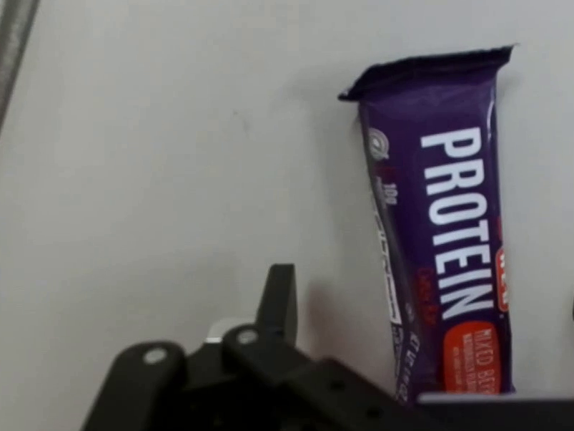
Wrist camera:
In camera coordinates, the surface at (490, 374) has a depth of 6.4 inches.
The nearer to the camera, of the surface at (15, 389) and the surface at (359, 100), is the surface at (359, 100).
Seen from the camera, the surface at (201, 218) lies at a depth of 6.9 inches.
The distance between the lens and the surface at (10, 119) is 6.8 inches.
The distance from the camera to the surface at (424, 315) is 6.2 inches.
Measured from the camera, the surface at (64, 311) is 7.5 inches away.
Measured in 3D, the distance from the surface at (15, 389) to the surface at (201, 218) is 3.9 inches.
